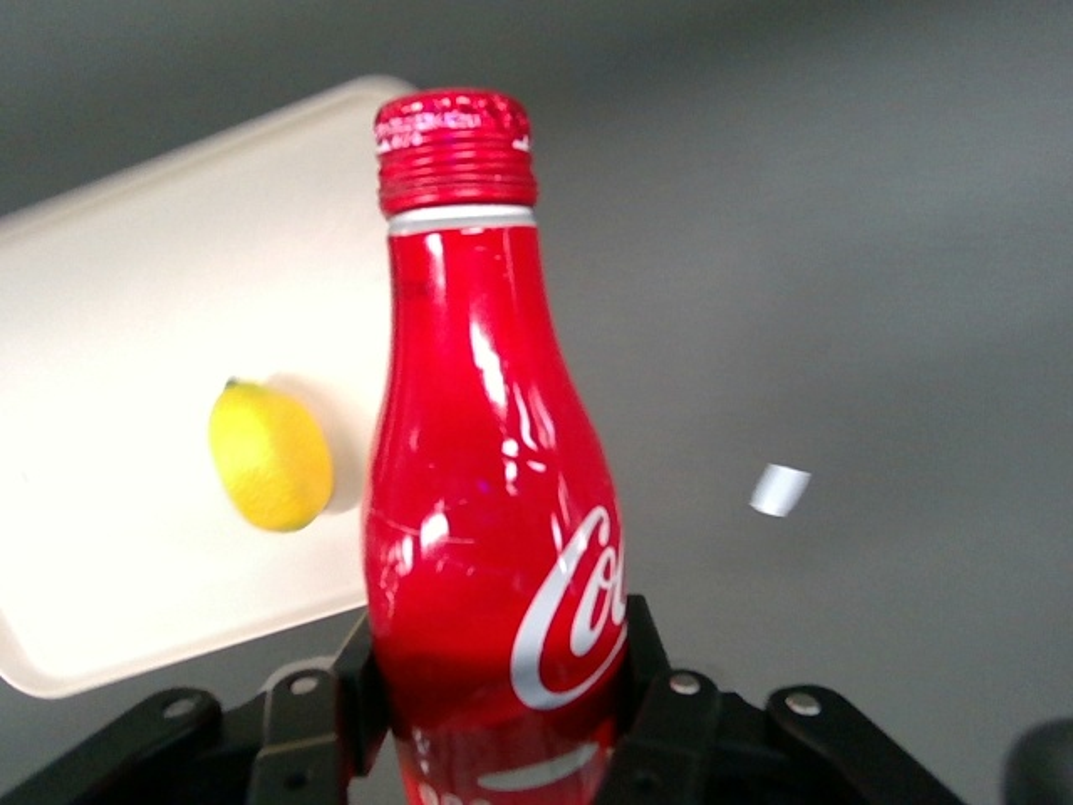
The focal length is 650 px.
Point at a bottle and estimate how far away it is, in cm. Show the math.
Location: (490, 510)
Edge pixels: (372, 451), (598, 444)
Apparent span = √((598 - 372)² + (451 - 444)²) = 226 px
Real span ≈ 4.0 cm
Depth = focal length · real span / apparent span = 650 · 4.0 / 226 = 11.5 cm
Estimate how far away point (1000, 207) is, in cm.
31.8
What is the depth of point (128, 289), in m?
0.34
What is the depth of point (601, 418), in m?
0.34
